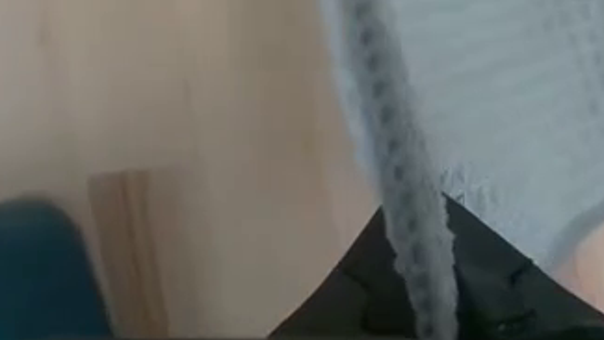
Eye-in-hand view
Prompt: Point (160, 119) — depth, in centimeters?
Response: Close to 21.8 centimeters.

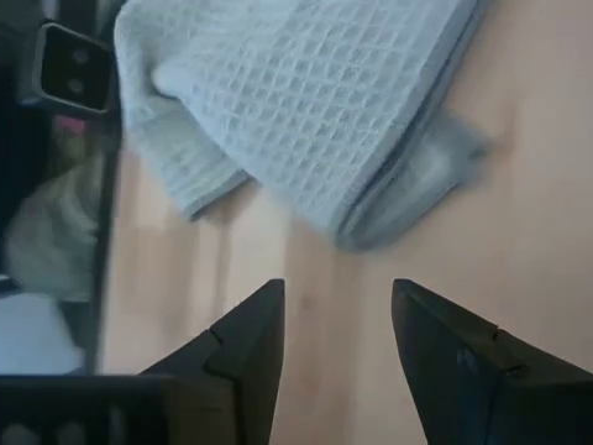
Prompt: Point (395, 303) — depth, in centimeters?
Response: Close to 10.1 centimeters.

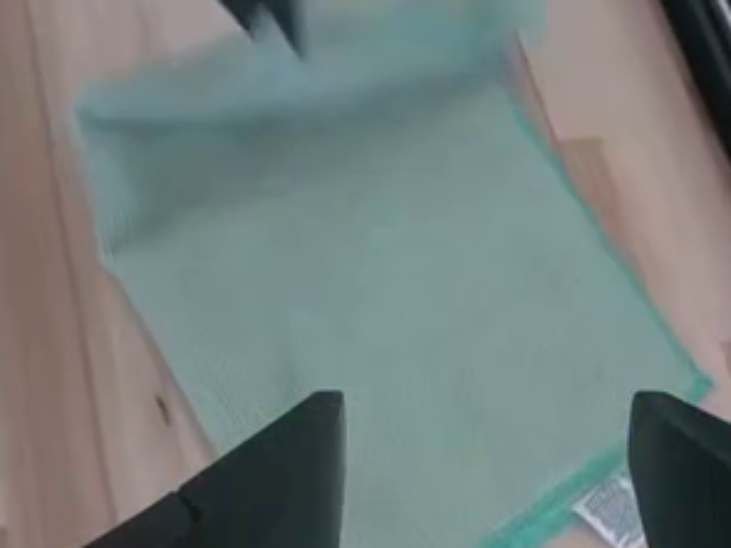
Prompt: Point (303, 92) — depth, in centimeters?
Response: Close to 37.5 centimeters.

